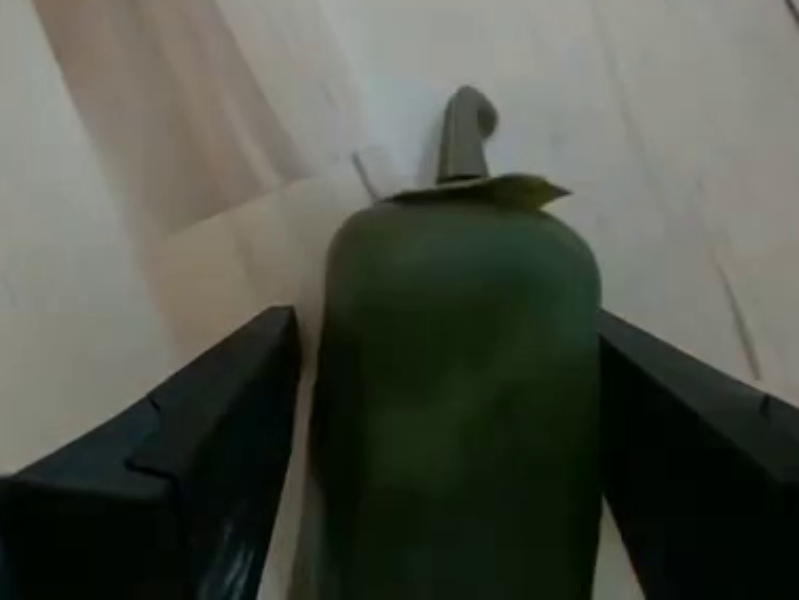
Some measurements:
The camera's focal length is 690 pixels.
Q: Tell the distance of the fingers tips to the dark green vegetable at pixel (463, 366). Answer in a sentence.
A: The gap between the jaw tips and the dark green vegetable at pixel (463, 366) is about 0.022 metres.
